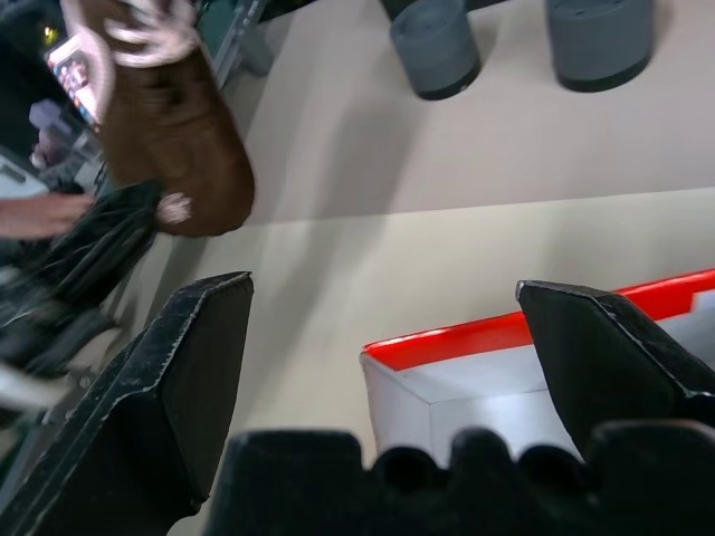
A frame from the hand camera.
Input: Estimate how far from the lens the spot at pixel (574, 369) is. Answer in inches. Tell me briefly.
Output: Roughly 3.2 in.
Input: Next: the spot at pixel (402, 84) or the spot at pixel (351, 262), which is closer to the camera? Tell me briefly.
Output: the spot at pixel (351, 262)
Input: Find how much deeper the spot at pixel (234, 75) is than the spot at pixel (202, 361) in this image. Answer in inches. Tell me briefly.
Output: 18.7 in behind.
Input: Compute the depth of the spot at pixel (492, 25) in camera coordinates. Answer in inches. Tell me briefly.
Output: 14.1 in, roughly.
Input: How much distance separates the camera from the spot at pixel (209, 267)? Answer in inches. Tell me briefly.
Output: I'd estimate 14.4 in.
